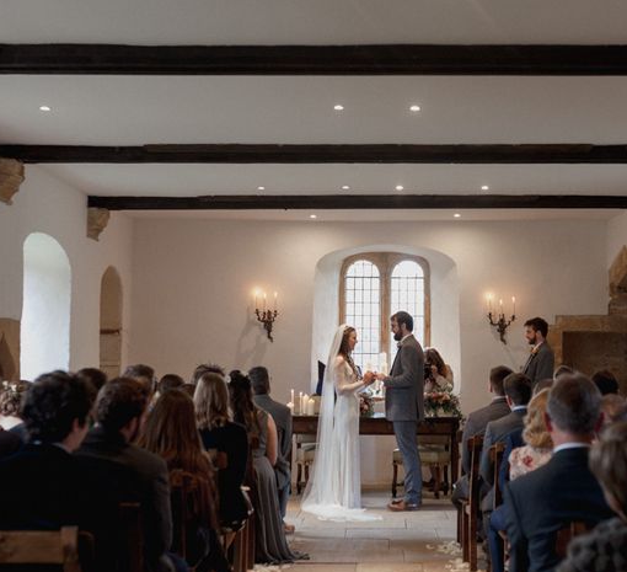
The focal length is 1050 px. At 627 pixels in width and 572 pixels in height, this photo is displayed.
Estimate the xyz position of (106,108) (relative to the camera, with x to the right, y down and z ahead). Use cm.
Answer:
(-162, -138, 832)

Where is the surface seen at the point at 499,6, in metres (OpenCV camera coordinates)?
(1.02, -1.52, 5.74)

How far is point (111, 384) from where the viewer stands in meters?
3.92

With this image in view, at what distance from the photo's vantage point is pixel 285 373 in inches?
552

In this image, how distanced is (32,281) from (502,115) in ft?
19.7

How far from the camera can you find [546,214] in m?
13.6

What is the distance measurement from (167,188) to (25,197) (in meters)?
2.07

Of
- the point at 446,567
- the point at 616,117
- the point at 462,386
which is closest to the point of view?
the point at 446,567

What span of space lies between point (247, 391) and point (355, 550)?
1.74 metres

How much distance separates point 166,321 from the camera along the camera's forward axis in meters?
14.2

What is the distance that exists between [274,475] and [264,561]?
0.62m

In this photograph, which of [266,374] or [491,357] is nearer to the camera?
[266,374]

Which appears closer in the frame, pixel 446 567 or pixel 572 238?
pixel 446 567

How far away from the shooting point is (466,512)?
7.27 metres

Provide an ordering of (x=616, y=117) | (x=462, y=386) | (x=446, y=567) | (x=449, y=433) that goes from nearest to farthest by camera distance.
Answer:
(x=446, y=567) < (x=616, y=117) < (x=449, y=433) < (x=462, y=386)

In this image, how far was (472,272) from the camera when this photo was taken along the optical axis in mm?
13871

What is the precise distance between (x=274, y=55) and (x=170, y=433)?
2.82 metres

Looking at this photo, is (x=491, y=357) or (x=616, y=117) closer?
(x=616, y=117)

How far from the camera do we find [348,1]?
18.8 ft

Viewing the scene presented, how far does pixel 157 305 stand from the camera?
562 inches

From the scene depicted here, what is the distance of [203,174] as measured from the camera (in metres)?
11.1

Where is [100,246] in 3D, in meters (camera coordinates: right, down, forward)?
(-2.62, -0.48, 12.98)

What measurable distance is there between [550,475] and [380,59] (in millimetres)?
3751
